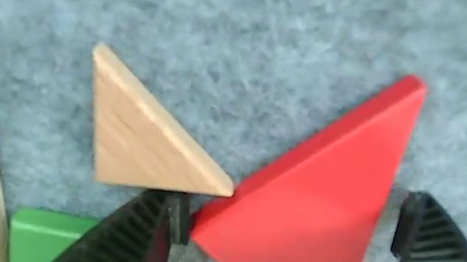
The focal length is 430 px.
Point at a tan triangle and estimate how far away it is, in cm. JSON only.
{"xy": [143, 149], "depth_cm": 10.2}
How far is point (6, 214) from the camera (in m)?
0.12
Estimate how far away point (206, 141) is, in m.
0.11
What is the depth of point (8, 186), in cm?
11.9
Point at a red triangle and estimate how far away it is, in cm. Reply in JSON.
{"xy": [291, 234], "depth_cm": 11.3}
